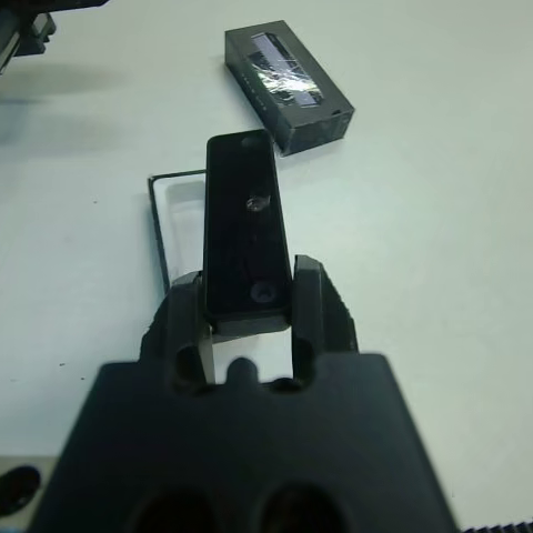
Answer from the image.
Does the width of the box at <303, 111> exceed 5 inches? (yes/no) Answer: no
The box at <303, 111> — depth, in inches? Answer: 9.1
